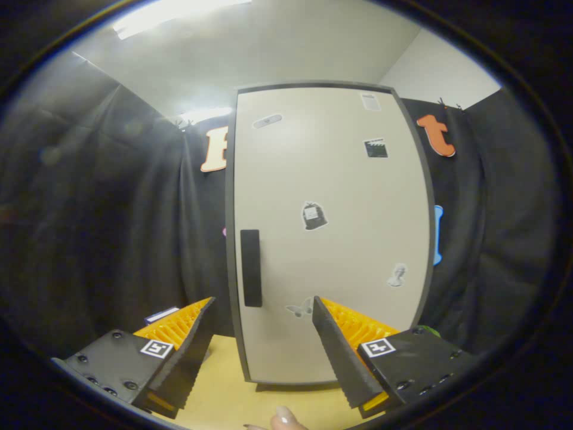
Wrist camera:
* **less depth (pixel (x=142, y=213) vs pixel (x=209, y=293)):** pixel (x=142, y=213)
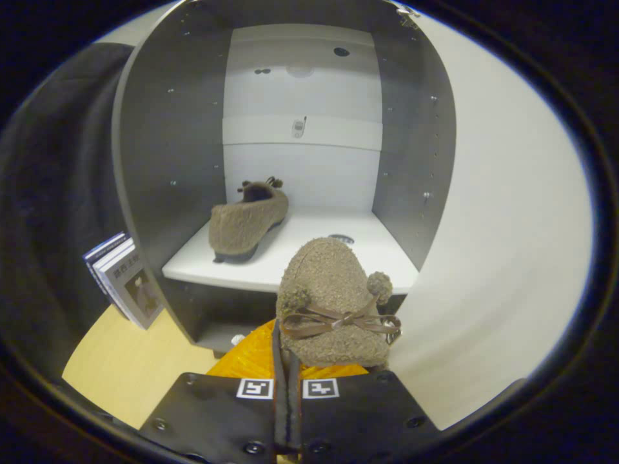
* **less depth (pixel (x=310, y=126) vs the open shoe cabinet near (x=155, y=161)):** open shoe cabinet near (x=155, y=161)
